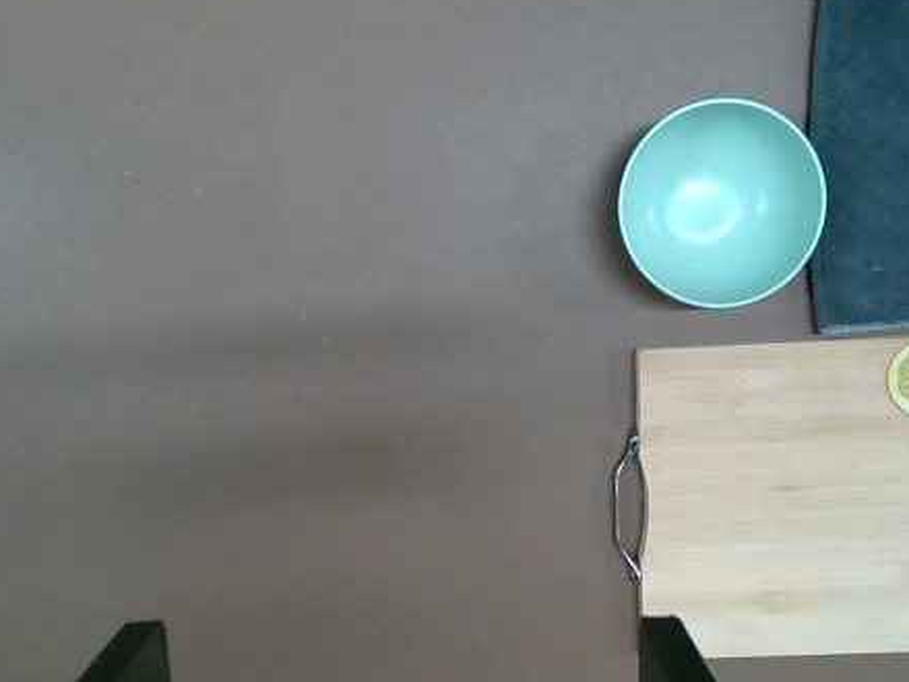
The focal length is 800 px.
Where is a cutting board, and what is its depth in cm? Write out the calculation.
Position in the image: (810, 511)
Opposite edges: (867, 340), (873, 652)
Size in pixels = sqrt((873 - 867)**2 + (652 - 340)**2) = 312 px
Real size ~ 23.6 cm
Distance = focal length * real size / size in pixels = 800 * 23.6 / 312 = 60.5 cm
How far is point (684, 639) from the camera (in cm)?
13.3
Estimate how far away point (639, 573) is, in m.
0.593
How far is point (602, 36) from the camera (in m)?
0.550
